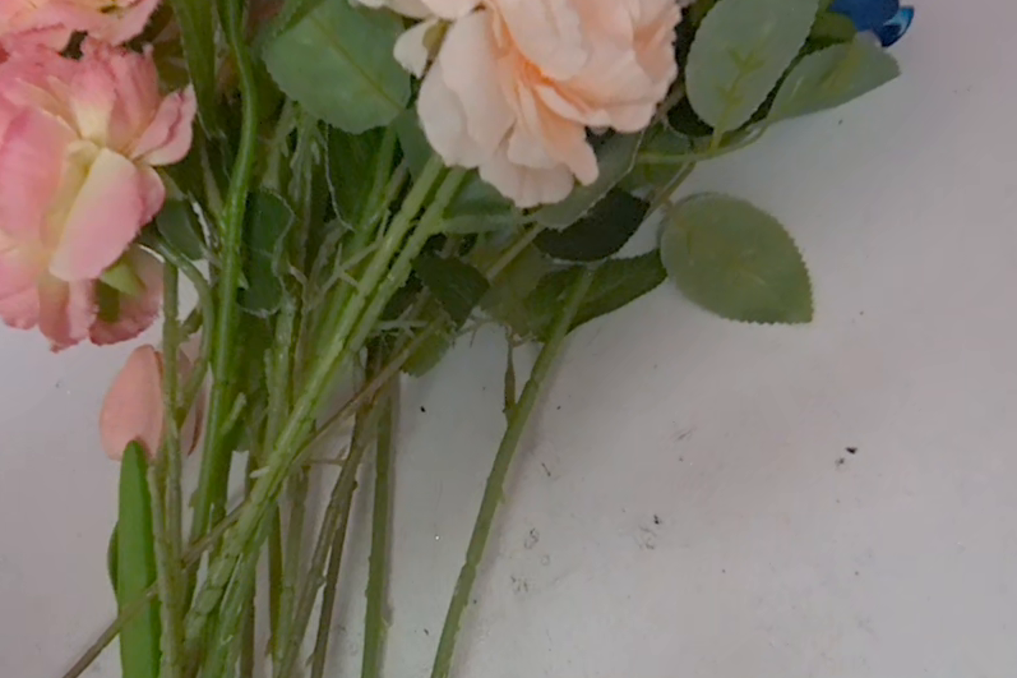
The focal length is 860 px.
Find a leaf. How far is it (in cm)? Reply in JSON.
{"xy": [730, 256], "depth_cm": 26.8}
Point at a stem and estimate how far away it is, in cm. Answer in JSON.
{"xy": [551, 351], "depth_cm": 26.2}
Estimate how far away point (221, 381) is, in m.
0.261
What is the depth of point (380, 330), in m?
0.248
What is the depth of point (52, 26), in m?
0.228
